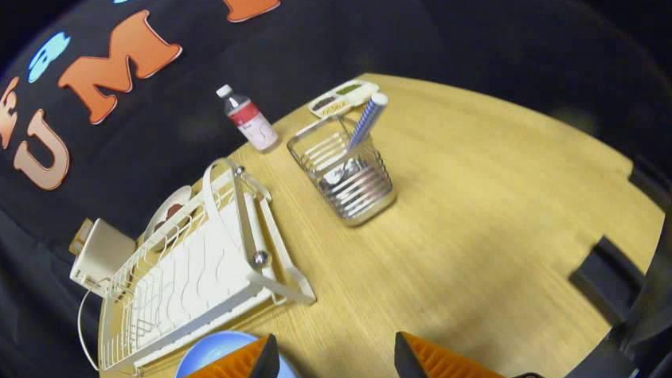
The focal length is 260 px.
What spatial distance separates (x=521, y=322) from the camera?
119 mm

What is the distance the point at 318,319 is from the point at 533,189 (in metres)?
0.242

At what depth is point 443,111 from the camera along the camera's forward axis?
360 millimetres

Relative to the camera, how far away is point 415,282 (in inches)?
7.17

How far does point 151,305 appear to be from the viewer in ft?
1.037

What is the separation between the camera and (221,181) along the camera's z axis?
14.42 inches

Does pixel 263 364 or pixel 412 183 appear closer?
pixel 263 364

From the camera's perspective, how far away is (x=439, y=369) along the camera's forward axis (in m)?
0.078

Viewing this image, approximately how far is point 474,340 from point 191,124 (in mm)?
763

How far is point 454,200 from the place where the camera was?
0.226 meters

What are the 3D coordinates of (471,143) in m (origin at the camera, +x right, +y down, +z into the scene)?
(0.160, -0.069, 0.278)

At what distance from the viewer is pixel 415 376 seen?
78mm

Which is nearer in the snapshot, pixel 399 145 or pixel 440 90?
pixel 399 145

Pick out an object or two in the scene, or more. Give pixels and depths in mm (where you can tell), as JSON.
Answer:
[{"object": "pale wooden table", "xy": [474, 216], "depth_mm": 204}, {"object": "white wire dish rack", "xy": [196, 271]}, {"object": "basket", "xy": [343, 172], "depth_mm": 232}, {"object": "red-and-white label", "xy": [248, 118], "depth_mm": 460}, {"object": "spoon", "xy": [363, 128], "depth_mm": 179}]

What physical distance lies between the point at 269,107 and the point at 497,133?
58.5 centimetres

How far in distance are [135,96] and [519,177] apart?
81.4 cm

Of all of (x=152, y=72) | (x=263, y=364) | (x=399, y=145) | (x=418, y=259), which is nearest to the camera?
(x=263, y=364)

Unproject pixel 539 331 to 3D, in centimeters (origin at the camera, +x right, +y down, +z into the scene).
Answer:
(13.9, 9.8, 10.7)
